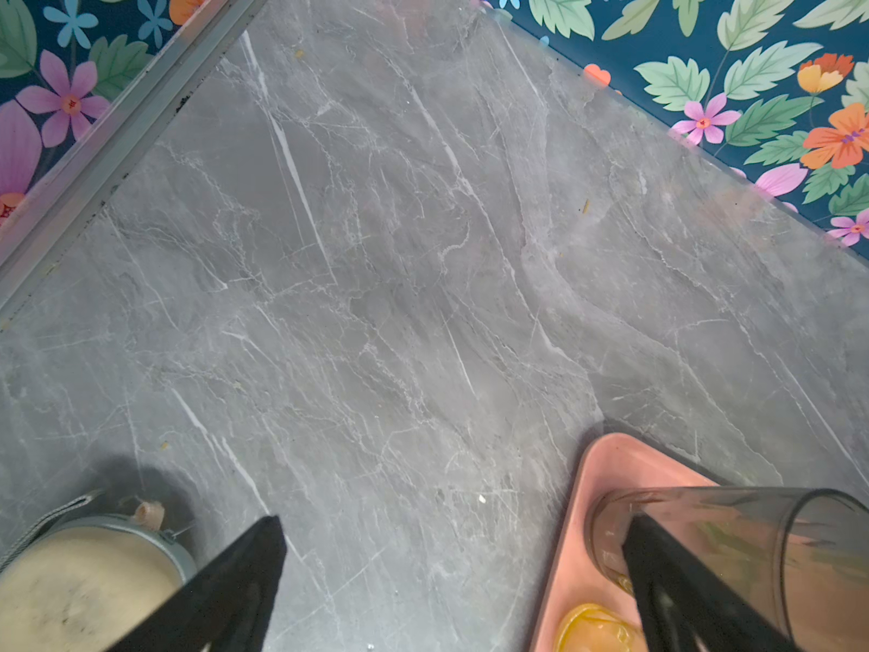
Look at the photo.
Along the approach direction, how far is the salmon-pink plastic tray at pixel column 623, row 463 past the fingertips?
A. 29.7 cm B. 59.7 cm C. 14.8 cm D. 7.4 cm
C. 14.8 cm
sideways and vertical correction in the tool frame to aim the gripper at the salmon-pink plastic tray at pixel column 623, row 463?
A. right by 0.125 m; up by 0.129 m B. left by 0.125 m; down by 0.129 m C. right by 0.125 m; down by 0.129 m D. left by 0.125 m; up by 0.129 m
C. right by 0.125 m; down by 0.129 m
